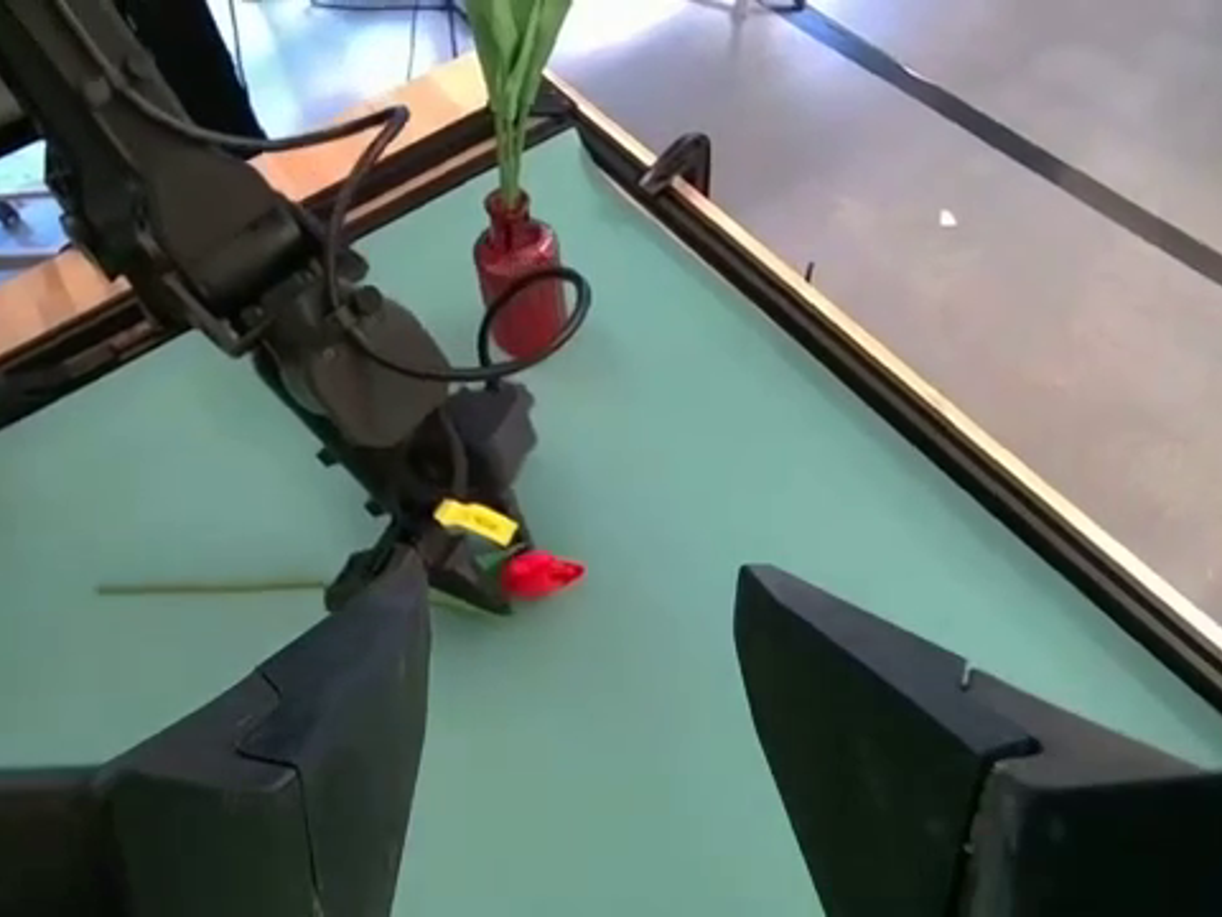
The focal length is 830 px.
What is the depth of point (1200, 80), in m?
1.938
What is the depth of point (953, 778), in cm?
6.3
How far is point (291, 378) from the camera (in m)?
0.387
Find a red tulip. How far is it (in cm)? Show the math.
Position in the image: (543, 574)
Endpoints: (500, 575), (581, 575)
Size in pixels = 581 - 500 = 81 px
True size ≈ 5.0 cm
Distance from the camera = focal length * true size / size in pixels = 830 * 5.0 / 81 = 51.2 cm
